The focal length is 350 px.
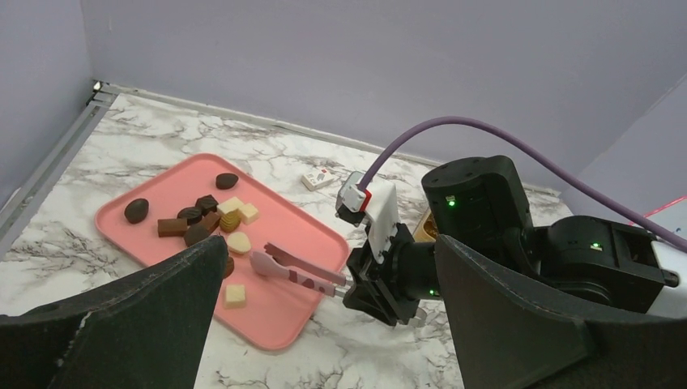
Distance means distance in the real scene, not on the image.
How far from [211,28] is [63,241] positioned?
41.8cm

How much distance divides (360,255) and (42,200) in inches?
16.71

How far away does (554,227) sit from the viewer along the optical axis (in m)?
0.287

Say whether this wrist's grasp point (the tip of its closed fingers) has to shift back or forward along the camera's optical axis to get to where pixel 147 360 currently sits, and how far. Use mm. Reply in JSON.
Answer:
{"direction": "back", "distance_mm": 60}

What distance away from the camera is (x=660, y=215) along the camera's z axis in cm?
64.7

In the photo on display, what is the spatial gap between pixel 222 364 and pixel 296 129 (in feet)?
1.636

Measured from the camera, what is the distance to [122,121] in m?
0.592

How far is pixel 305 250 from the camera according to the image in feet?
1.763

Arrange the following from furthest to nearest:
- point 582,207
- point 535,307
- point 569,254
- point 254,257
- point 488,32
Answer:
point 582,207 > point 488,32 > point 254,257 > point 569,254 > point 535,307

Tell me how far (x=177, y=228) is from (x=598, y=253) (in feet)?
1.511

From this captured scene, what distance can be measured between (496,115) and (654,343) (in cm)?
85.4

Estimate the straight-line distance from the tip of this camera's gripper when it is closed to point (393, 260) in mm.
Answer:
203

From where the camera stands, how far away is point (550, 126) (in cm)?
85.2

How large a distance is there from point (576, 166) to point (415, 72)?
1.904ft

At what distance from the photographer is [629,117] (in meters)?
0.860

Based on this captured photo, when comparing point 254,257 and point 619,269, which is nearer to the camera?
point 619,269

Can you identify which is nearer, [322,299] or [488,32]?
[322,299]

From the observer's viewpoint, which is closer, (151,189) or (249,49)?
(151,189)

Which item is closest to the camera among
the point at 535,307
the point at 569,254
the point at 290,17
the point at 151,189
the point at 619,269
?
the point at 535,307

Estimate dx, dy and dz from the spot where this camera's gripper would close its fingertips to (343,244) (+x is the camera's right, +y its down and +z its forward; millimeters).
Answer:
(1, 55, 418)

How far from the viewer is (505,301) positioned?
0.085 meters

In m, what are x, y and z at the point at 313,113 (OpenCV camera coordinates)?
(-0.071, -0.185, 0.760)

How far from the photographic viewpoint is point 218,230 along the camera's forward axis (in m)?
0.504

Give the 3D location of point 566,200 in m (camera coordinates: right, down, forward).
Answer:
(0.636, 0.006, 1.006)

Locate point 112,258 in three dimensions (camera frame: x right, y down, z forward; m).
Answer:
(-0.288, 0.074, 0.426)

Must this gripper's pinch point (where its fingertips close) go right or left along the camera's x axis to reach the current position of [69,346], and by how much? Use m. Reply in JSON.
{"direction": "left", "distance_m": 0.044}

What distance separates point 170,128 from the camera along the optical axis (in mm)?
621
